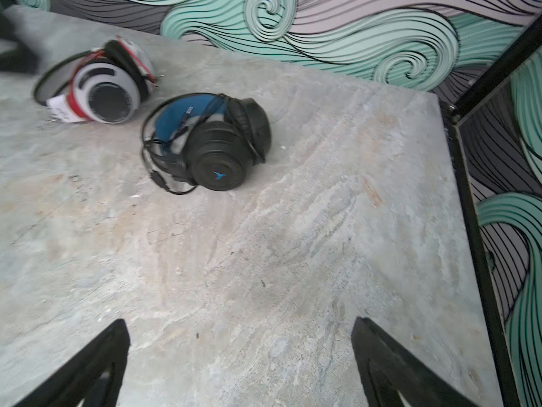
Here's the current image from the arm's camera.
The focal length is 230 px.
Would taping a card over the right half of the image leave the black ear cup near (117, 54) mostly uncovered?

yes

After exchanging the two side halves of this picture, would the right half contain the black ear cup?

yes

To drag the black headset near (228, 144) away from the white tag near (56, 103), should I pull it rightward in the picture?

yes

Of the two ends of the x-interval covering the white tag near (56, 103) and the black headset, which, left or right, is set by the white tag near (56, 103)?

left

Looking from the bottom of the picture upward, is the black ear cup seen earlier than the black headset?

no

